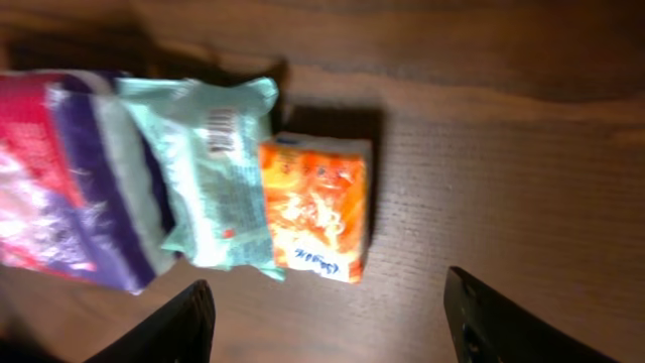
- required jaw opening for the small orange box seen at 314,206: 2.0 in
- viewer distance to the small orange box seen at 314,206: 6.0 in
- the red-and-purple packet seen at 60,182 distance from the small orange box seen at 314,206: 5.1 in
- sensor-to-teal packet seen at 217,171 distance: 6.5 in
